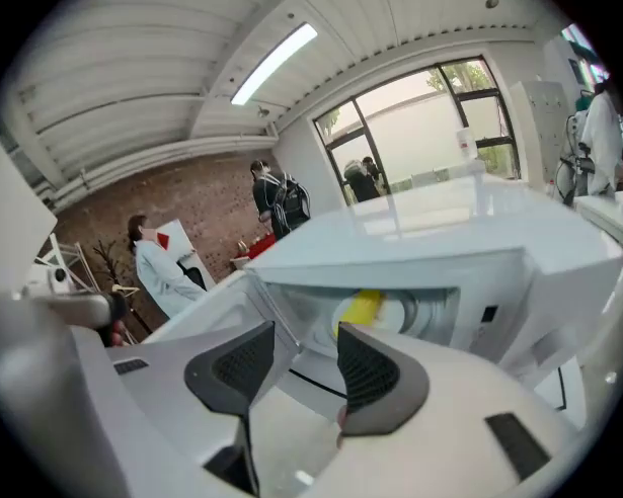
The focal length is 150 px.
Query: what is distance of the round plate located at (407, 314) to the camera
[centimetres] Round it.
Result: It's roughly 27 cm from the lens.
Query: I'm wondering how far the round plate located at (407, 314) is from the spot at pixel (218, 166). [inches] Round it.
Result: I'd say 125 in.
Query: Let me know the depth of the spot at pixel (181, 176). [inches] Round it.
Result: I'd say 72 in.
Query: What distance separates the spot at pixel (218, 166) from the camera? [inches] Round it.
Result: It's about 90 in away.
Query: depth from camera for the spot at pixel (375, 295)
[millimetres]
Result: It's 348 mm away.
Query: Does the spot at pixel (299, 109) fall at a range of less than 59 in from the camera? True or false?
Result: false
